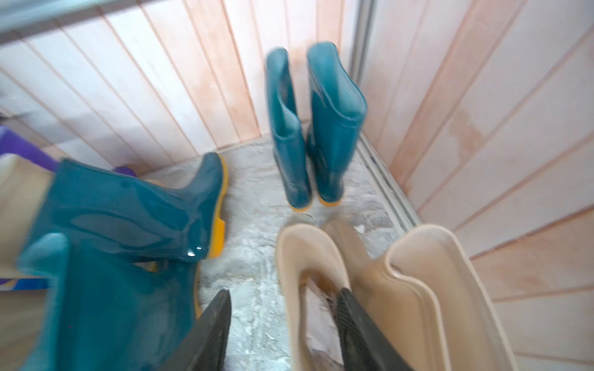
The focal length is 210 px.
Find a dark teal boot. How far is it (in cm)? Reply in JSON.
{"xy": [339, 104], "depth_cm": 26.6}
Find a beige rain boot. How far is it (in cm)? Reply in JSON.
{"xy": [428, 255], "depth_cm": 16.3}
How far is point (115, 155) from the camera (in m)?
0.570
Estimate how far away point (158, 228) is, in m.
0.373
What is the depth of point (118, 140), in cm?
54.2
